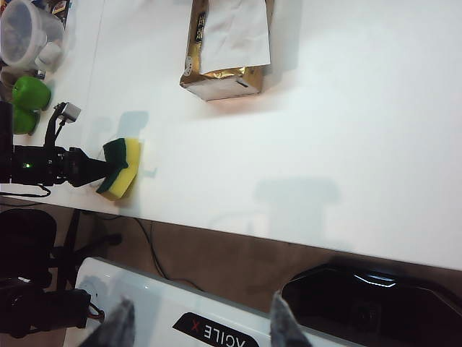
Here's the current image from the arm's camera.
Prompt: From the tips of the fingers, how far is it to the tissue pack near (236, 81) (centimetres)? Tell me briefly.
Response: Measured from the fingertips, the tissue pack near (236, 81) is 32.3 cm away.

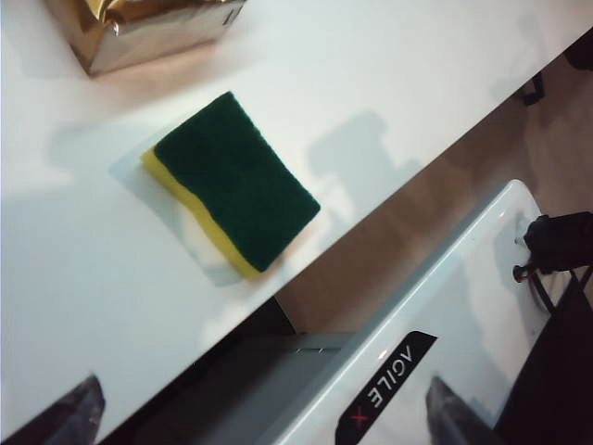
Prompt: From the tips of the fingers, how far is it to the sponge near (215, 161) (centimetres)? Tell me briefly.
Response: Measured from the fingertips, the sponge near (215, 161) is 19.0 cm away.

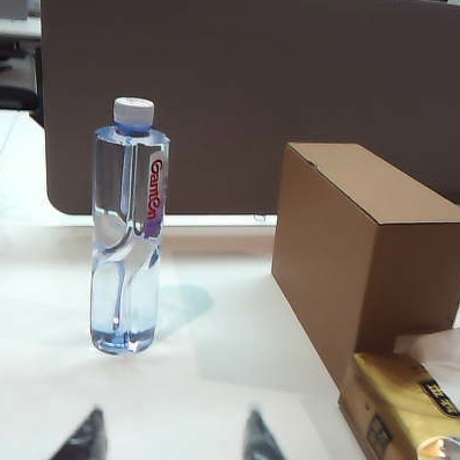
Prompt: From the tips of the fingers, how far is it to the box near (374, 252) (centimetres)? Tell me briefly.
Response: Measured from the fingertips, the box near (374, 252) is 33.9 cm away.

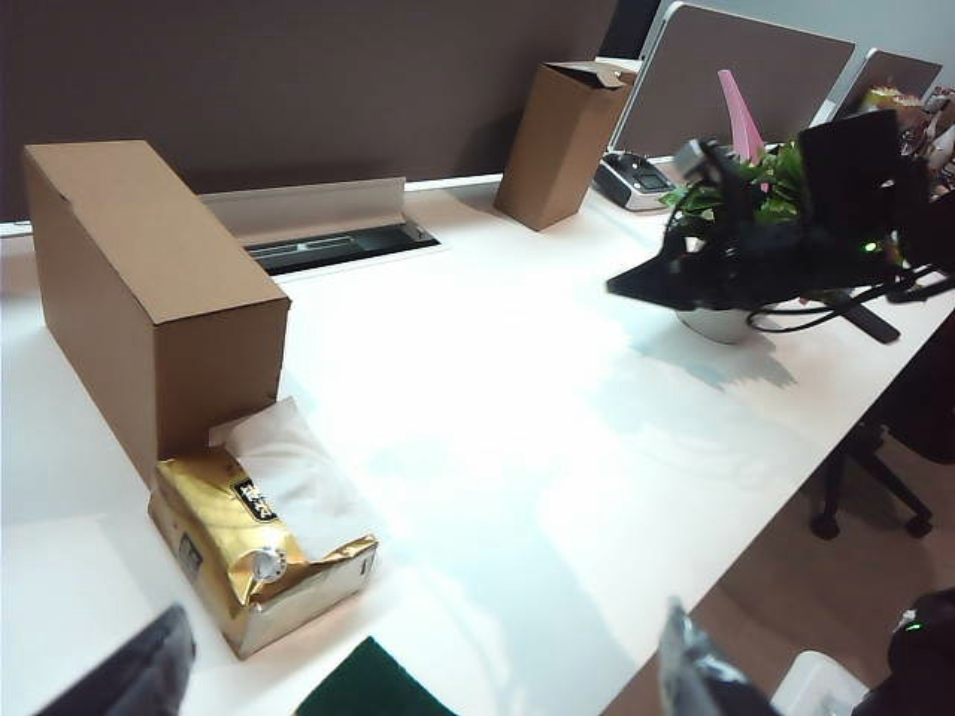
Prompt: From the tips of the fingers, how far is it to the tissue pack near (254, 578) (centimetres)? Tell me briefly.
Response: Measured from the fingertips, the tissue pack near (254, 578) is 37.1 cm away.

